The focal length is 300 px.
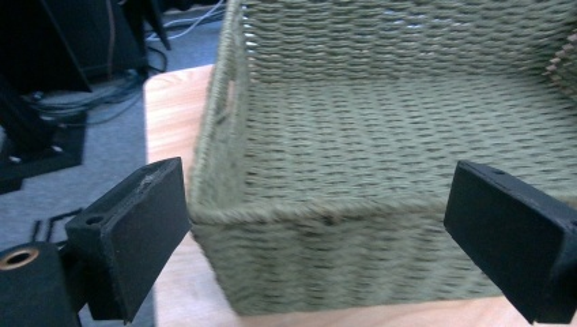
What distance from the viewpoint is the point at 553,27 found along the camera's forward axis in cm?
33.3

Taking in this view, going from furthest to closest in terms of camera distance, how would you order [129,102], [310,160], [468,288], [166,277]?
[129,102] > [310,160] > [166,277] > [468,288]

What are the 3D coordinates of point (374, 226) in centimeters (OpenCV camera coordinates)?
(3.9, 2.9, 13.5)

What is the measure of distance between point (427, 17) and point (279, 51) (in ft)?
0.546

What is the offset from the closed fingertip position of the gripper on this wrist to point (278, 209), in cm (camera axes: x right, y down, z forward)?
(-1.4, 1.2, 1.4)

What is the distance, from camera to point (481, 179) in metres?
0.080

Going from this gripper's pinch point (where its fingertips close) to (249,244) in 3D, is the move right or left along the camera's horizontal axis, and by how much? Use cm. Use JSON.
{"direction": "left", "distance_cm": 2.8}

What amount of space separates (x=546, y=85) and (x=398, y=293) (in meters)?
0.345

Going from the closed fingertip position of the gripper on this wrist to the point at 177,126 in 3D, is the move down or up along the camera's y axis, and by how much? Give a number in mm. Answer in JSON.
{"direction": "up", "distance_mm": 49}

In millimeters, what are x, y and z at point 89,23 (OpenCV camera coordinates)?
(-830, -582, 1218)

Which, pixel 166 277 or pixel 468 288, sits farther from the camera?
pixel 166 277

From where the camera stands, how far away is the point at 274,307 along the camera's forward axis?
7.62 inches

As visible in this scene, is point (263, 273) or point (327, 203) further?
point (263, 273)

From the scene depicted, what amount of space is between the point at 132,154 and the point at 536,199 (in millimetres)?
1234

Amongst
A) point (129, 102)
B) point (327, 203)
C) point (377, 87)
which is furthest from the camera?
point (129, 102)

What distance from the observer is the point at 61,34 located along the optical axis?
1.182m

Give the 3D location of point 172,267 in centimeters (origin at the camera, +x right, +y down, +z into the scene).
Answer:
(-8.9, 7.9, 22.5)

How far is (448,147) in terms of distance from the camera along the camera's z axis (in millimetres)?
296

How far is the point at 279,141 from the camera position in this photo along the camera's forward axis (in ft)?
1.009

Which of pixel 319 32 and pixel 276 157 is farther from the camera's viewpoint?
pixel 319 32

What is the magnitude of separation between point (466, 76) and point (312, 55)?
199 millimetres

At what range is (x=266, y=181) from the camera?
27.5cm

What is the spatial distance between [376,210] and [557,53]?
1.275 feet

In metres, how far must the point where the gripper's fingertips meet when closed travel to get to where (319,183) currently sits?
0.161

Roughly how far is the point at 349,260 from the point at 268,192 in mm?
125

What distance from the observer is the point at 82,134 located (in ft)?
3.865

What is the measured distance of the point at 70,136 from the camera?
116.8cm
